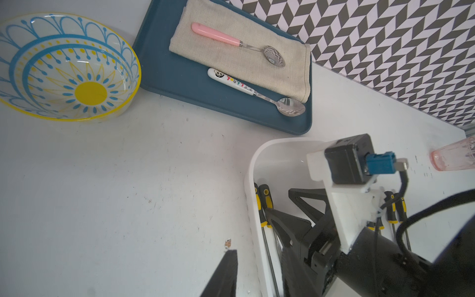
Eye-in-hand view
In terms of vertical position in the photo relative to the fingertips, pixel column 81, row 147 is further up.
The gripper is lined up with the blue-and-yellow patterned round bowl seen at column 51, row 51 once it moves 25 centimetres to the left and 10 centimetres up.
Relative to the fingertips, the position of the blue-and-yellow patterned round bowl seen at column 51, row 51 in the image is higher.
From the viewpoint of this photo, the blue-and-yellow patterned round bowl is 21 centimetres away.
